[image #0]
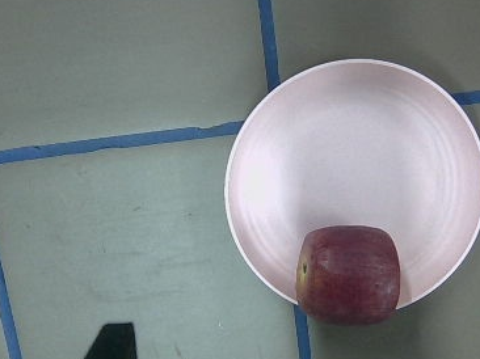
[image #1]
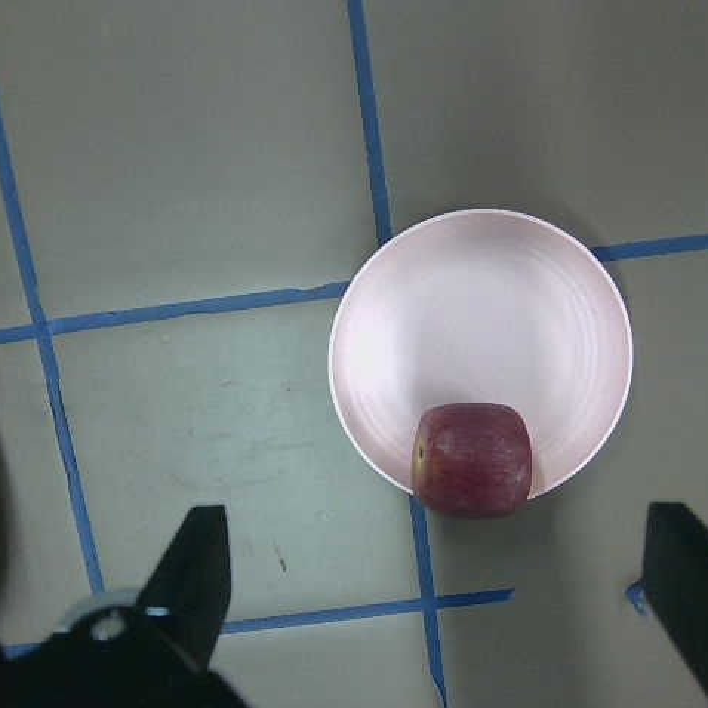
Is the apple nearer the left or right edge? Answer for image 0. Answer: right
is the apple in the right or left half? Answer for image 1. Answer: right
